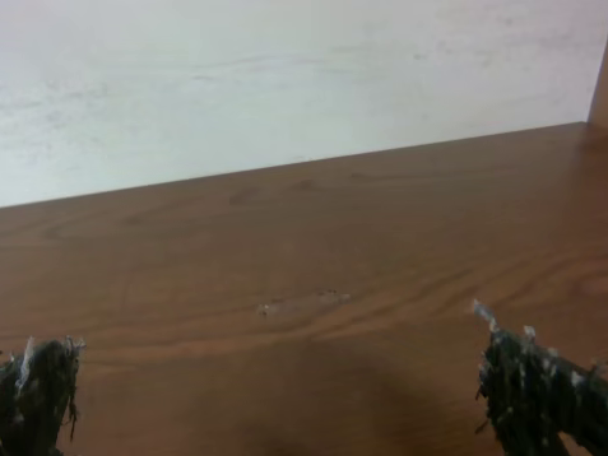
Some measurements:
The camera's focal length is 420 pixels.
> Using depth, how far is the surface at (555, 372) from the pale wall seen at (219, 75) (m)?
0.545
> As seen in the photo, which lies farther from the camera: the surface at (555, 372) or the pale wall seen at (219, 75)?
pale wall seen at (219, 75)
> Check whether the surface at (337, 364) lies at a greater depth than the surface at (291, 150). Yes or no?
No.
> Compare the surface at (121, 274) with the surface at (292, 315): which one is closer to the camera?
surface at (292, 315)
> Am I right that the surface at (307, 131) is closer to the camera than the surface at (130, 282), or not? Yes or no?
No.
